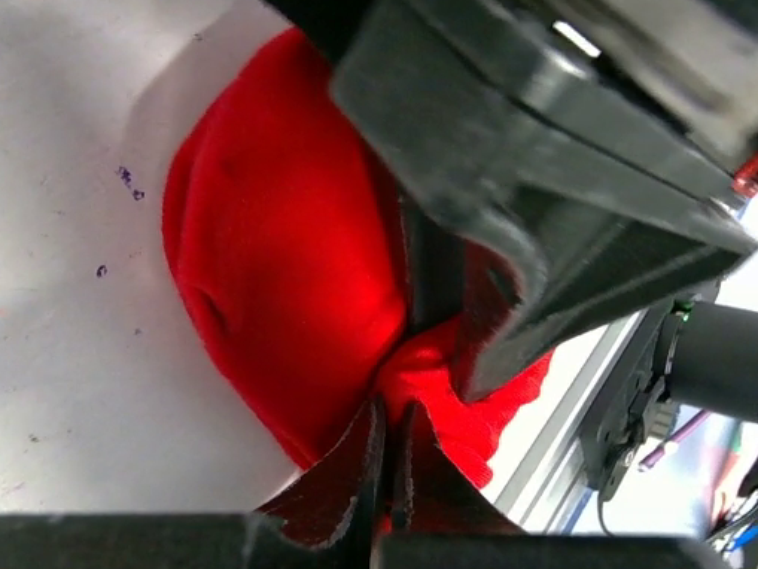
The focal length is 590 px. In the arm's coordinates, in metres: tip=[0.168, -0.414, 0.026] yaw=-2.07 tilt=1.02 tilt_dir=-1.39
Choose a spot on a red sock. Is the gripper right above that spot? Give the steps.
Red sock: at (280, 210)
Where the gripper would land: (351, 397)
Error right in the picture ≈ -0.026 m
Error up in the picture ≈ 0.053 m
Picture right, in the arm's axes = (cos(yaw), sin(yaw)) = (cos(-2.07), sin(-2.07)) = (-0.479, -0.878)
Picture up, in the arm's axes = (-sin(yaw), cos(yaw)) = (0.878, -0.479)
Move = error right · picture right + error up · picture up = -0.026 · (-0.479, -0.878) + 0.053 · (0.878, -0.479) = (0.059, -0.003) m
Target = tip + move = (0.168, -0.414) + (0.059, -0.003) = (0.227, -0.417) m
Distance to move = √(0.059² + (-0.003)²) = 0.059 m
Lined up (within 0.02 m)? 0.059 ≥ 0.02, so no
